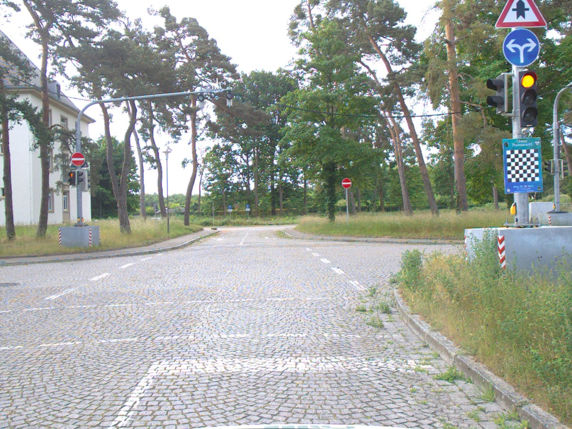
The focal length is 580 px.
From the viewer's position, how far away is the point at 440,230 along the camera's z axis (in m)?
30.0

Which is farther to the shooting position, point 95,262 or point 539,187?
point 95,262

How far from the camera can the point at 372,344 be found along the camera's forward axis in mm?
6869

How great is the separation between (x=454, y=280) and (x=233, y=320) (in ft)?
10.4

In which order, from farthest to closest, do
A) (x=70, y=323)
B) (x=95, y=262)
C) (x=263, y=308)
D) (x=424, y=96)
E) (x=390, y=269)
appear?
(x=424, y=96), (x=95, y=262), (x=390, y=269), (x=263, y=308), (x=70, y=323)

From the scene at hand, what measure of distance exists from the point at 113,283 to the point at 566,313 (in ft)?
34.6

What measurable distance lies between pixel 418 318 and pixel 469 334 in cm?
152

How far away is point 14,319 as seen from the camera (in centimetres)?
917

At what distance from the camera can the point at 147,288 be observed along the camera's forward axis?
40.3ft

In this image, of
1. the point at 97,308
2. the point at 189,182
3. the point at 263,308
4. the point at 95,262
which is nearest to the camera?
the point at 263,308

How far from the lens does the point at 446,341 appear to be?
21.4 feet

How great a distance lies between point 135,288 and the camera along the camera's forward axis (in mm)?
12343

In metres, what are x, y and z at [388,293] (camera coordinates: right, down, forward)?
(1.83, 1.36, 10.39)

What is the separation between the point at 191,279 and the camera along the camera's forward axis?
45.2 ft

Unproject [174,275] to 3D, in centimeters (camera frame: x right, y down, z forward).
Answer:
(-288, 150, 1494)

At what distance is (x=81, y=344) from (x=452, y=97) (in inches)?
1162

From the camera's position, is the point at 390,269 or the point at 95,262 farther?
the point at 95,262

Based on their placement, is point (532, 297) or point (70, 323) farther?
point (70, 323)

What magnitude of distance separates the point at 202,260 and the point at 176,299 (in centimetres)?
884

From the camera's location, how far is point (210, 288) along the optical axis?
1189 centimetres

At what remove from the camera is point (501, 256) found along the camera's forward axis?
25.3 feet

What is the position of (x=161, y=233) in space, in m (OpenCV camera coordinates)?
(-7.94, 1.13, 36.54)

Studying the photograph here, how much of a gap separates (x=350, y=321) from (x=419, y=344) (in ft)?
4.91
